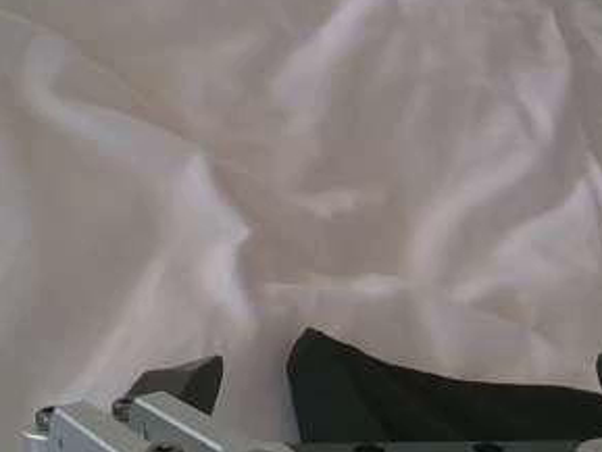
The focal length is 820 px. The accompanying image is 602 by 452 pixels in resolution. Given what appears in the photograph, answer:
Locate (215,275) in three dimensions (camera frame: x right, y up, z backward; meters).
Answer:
(-0.028, -0.016, -0.275)

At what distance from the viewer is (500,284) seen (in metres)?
0.382

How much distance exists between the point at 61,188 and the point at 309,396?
102mm

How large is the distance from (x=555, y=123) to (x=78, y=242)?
0.432 metres

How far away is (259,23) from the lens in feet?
1.580

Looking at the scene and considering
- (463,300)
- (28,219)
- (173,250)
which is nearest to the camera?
(28,219)

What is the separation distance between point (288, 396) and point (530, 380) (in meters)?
0.111

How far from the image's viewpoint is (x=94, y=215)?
269mm

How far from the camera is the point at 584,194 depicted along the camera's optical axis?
0.520 m

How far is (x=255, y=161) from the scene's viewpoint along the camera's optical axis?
0.372m

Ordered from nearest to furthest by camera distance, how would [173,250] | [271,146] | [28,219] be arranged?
[28,219] < [173,250] < [271,146]

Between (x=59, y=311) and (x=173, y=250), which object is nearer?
(x=59, y=311)

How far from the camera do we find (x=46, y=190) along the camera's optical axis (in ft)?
0.866

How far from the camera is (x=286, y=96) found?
1.421 feet

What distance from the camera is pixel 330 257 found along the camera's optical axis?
0.335 meters

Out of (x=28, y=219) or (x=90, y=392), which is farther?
(x=28, y=219)

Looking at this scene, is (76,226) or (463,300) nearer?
(76,226)

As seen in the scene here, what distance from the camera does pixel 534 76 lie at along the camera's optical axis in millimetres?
671

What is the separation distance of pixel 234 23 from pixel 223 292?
237 millimetres

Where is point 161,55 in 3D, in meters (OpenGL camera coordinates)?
(-0.067, 0.082, -0.398)

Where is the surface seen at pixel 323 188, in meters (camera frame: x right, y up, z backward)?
(0.011, 0.018, -0.384)

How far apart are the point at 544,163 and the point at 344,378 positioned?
0.323 metres

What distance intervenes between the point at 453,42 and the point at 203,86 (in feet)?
0.954
